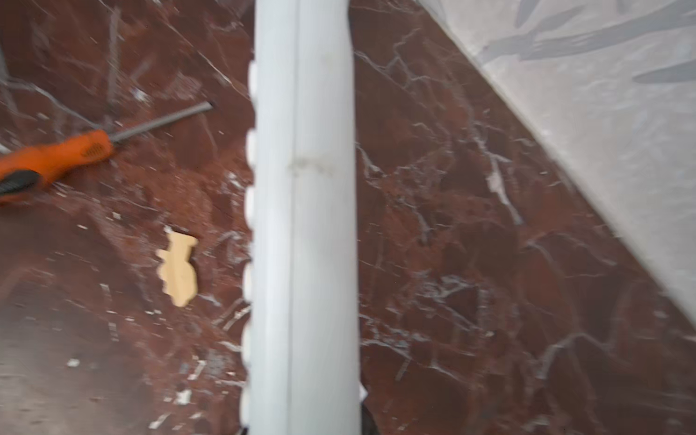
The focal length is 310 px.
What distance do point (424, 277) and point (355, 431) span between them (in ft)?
0.94

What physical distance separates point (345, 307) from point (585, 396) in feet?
1.41

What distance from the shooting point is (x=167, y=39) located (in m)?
0.31

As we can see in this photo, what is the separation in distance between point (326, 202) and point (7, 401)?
290mm

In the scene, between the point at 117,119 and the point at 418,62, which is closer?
the point at 117,119

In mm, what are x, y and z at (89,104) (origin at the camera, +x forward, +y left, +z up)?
(261, 232, 95)

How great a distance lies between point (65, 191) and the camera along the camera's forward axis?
0.23m

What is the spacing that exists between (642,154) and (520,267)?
210mm

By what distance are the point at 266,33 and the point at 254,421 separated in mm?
75

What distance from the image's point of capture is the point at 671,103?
1.307 ft

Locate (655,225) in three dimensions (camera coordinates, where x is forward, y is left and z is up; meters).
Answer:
(0.477, -0.399, -0.013)

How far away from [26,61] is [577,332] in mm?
610

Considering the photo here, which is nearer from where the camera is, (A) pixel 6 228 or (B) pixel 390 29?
(A) pixel 6 228

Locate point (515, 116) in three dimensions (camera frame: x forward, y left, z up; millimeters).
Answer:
(454, -213, 121)

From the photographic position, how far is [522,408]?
333 mm

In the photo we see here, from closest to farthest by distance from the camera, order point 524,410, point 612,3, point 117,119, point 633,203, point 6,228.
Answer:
point 6,228
point 117,119
point 524,410
point 612,3
point 633,203

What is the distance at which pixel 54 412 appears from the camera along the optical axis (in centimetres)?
19.2

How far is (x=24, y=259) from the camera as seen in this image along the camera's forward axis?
0.21m

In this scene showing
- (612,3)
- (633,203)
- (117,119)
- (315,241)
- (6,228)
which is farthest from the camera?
(633,203)

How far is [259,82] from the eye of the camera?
69mm

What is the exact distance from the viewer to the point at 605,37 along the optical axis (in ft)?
1.31

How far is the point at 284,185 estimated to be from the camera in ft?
0.20

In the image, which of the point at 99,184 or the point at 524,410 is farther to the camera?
the point at 524,410
